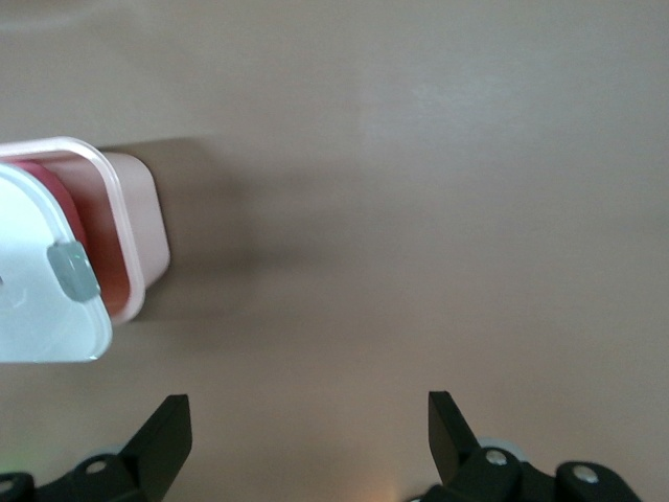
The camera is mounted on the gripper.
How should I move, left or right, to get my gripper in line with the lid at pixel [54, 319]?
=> Left
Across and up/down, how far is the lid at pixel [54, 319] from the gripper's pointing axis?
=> Left by 29.9 centimetres, down by 4.7 centimetres
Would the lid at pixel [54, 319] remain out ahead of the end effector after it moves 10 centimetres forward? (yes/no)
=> Yes
